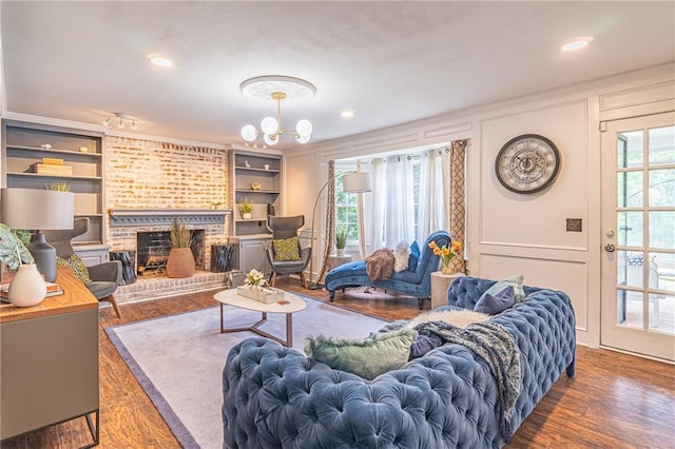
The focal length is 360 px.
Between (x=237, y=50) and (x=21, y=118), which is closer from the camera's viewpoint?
(x=237, y=50)

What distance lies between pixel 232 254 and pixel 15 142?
3258mm

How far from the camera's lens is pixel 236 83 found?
3.33 metres

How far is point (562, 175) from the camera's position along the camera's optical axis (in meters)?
3.54

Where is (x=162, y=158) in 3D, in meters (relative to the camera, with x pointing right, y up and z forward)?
(-2.84, 1.07, 5.82)

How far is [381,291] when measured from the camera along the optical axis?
566cm

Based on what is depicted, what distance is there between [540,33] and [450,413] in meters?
2.48

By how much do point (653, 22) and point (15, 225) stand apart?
430 cm

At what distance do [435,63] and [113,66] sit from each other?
2.63 m

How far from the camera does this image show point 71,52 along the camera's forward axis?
266 cm

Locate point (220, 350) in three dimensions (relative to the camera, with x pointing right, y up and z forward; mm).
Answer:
(-1063, -1150, 3256)

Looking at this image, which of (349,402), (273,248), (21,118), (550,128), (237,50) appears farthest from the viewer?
(273,248)

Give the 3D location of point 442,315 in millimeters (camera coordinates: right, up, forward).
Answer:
(755, -656, 2568)

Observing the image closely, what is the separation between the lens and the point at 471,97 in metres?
3.78

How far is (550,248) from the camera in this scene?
3.63 m

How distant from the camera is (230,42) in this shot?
2.51 meters

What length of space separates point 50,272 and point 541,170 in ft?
14.3

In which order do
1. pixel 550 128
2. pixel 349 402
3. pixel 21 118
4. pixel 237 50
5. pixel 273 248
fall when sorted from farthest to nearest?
1. pixel 273 248
2. pixel 21 118
3. pixel 550 128
4. pixel 237 50
5. pixel 349 402

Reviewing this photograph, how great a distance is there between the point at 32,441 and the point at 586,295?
439 cm

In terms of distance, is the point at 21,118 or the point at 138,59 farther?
the point at 21,118

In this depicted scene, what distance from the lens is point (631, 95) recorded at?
10.3ft

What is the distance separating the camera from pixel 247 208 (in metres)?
6.65
